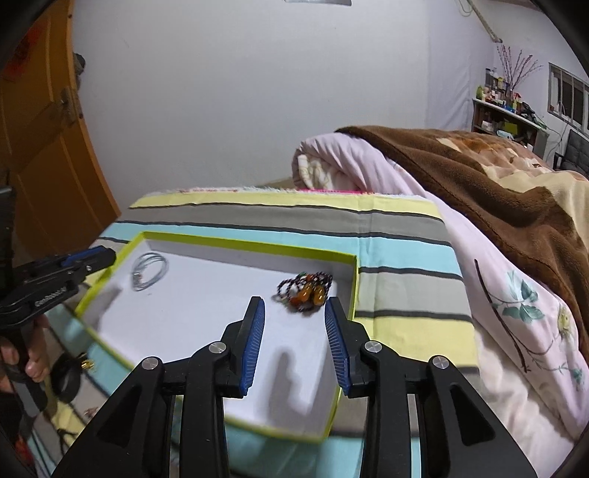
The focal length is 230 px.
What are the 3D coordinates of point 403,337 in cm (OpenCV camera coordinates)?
(8.8, 7.8, 15.6)

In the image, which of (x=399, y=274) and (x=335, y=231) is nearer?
(x=399, y=274)

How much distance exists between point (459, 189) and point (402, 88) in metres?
1.23

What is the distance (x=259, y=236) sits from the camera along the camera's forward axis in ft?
0.92

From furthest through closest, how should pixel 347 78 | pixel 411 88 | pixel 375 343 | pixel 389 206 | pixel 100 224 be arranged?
pixel 411 88 > pixel 347 78 > pixel 100 224 > pixel 389 206 > pixel 375 343

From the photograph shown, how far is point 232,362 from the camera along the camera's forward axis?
7.2cm

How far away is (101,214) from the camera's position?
790 mm

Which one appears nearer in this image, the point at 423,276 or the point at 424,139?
the point at 423,276

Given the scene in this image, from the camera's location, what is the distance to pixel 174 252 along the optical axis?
26.4cm

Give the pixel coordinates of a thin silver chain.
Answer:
[147, 272]

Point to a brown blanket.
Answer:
(498, 183)

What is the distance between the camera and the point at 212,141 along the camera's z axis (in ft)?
3.65

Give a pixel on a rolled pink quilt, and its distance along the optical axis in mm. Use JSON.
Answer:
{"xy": [350, 165], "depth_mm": 482}

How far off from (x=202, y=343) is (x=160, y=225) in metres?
0.24

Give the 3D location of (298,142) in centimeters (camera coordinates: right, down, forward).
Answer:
(2.4, -56.3, 125.1)

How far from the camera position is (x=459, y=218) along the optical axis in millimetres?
327

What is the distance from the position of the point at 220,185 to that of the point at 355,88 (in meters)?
1.00

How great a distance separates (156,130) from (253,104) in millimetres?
544

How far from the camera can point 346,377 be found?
67 mm

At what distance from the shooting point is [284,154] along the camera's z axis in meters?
1.28
